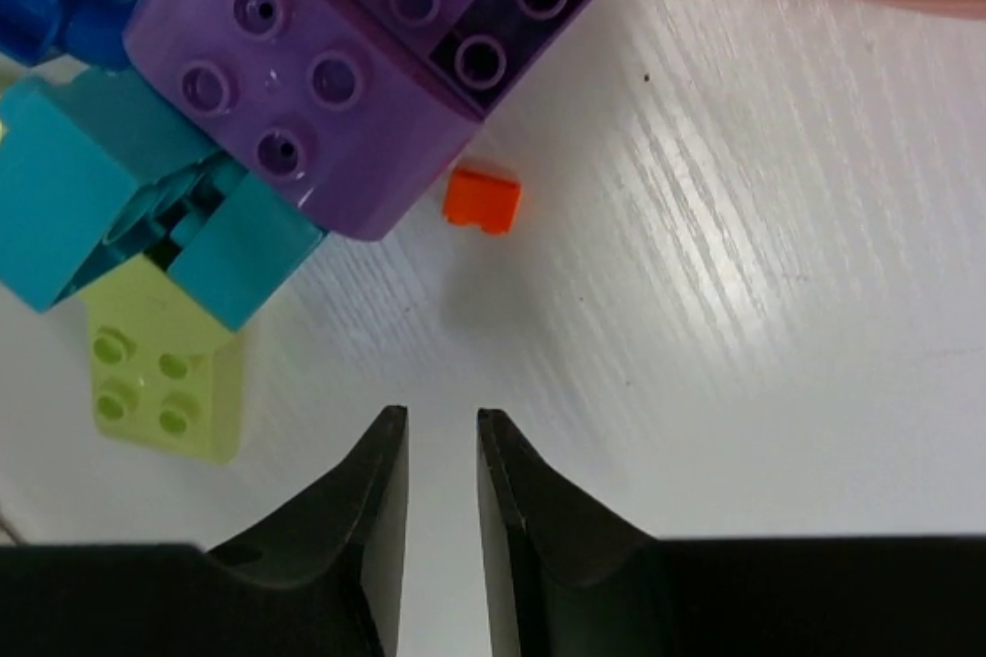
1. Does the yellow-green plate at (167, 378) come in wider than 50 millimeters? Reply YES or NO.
NO
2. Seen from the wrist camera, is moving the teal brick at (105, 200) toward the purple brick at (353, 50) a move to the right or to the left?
right
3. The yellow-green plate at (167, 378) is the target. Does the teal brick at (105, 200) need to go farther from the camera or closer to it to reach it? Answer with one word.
farther
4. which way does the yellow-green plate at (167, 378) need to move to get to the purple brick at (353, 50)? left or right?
right
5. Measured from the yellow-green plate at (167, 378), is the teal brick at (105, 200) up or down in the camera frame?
up
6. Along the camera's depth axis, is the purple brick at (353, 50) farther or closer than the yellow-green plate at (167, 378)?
closer
